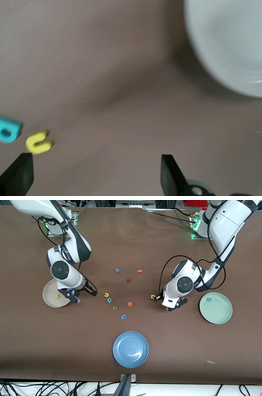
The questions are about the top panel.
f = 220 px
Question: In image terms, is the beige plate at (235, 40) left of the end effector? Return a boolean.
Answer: false

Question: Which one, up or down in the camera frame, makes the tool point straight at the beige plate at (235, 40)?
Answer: up

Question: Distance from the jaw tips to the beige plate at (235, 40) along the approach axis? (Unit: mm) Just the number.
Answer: 70

